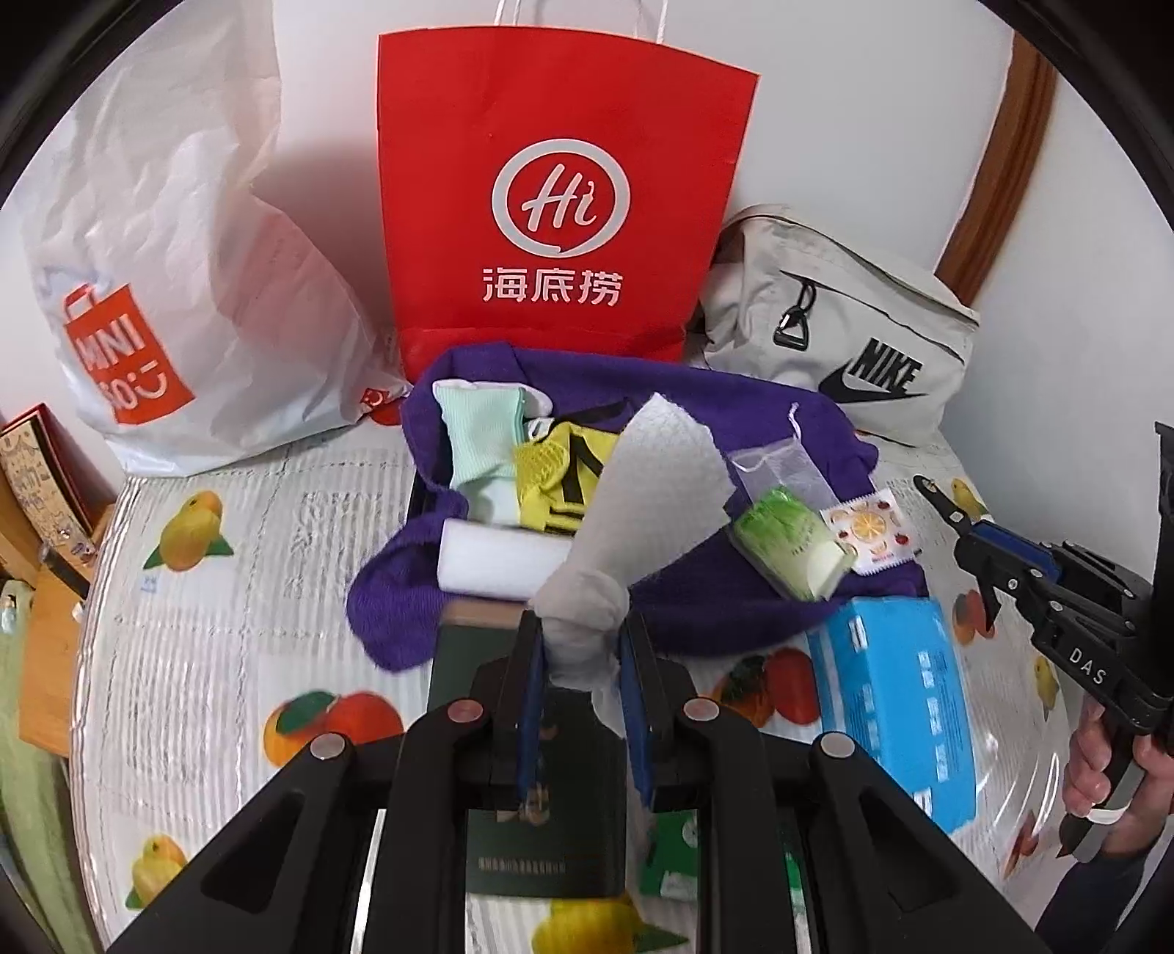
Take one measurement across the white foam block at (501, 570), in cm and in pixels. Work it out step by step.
Real span ≈ 3.1 cm
Edges: (498, 598), (508, 528)
Span in the image = √((508 − 498)² + (598 − 528)²) = 71 px
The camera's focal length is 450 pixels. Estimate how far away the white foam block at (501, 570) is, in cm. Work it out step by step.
Depth = focal length × real span ÷ span in the image = 450 × 3.1 ÷ 71 = 19.6 cm
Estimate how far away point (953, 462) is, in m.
0.420
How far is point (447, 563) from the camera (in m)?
0.186
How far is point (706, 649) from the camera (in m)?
0.237
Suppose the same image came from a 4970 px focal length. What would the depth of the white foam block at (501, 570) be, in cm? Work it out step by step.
Depth = focal length × real span ÷ span in the image = 4970 × 3.1 ÷ 71 = 217.0 cm
